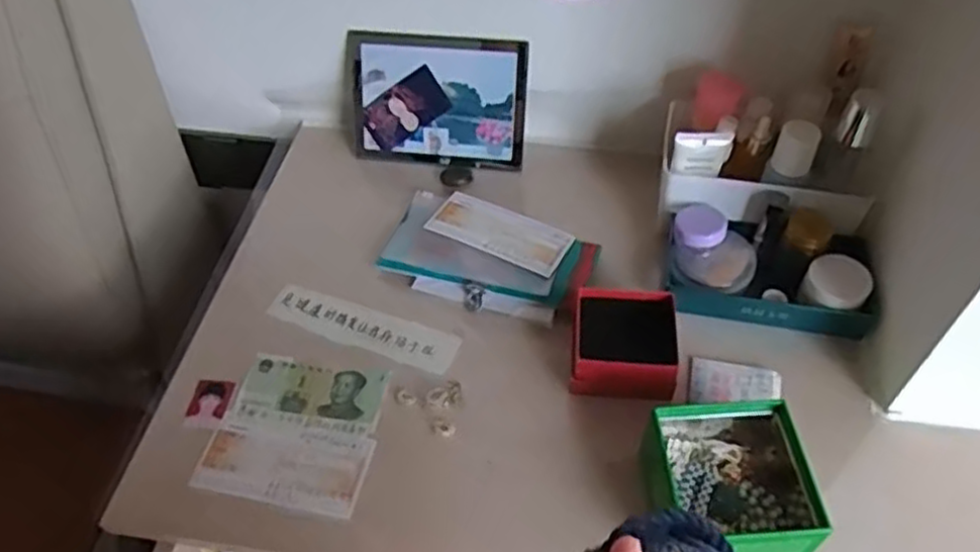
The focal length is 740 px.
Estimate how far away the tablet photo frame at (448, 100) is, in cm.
81.8
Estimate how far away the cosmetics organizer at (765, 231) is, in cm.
69.6
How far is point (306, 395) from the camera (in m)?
0.65
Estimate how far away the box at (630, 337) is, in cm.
64.0
